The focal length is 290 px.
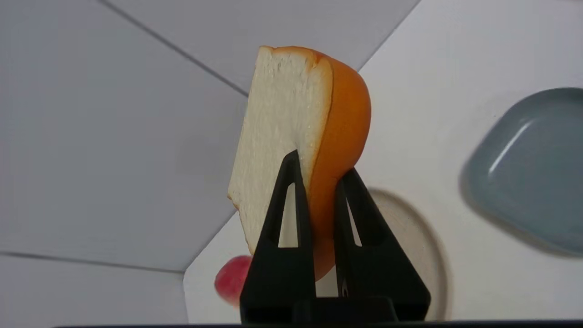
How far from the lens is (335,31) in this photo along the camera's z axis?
0.443 metres

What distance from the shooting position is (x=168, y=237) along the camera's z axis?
1.844 ft

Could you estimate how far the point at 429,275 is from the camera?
30.1 cm

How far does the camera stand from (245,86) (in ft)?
1.469

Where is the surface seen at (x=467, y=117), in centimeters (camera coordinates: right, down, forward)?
(20.8, -5.1, 33.9)

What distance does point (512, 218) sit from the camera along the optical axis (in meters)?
0.275

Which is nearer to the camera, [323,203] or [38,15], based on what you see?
[323,203]

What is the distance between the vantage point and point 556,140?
0.270 meters

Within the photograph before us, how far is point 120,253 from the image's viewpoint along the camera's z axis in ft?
1.761

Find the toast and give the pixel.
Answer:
[292,136]

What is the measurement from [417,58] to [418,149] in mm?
140

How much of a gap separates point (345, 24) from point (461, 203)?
300 millimetres

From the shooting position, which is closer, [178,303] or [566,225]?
[566,225]

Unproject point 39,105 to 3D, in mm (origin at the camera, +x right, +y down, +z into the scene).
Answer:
(-305, -68, 356)

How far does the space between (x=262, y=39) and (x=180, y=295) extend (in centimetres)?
51.0

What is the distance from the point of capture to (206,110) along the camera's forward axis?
0.445m

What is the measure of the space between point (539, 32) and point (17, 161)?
25.50 inches

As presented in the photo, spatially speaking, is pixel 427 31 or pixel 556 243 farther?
pixel 427 31
